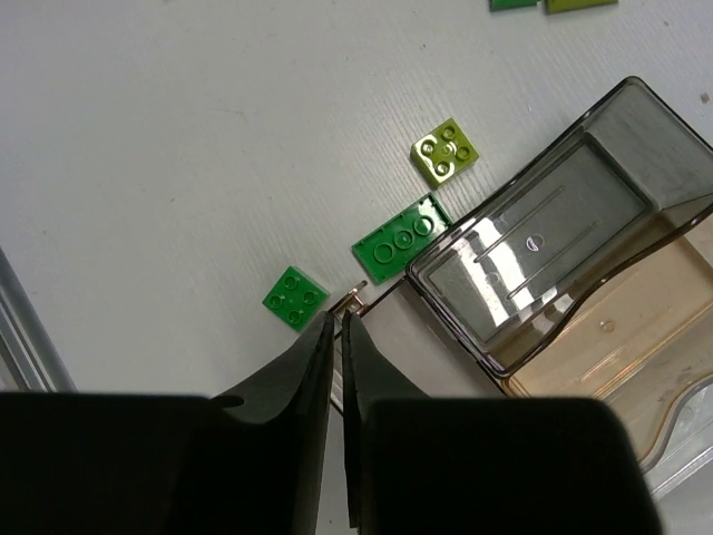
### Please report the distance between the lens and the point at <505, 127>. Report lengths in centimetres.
about 29.4cm

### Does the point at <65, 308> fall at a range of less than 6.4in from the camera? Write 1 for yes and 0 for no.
0

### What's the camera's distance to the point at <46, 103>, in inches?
about 12.7in

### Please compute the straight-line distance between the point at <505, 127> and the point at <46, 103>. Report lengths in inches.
about 13.2in

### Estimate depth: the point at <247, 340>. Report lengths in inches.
about 12.1in

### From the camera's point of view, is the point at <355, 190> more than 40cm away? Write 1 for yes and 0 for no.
0

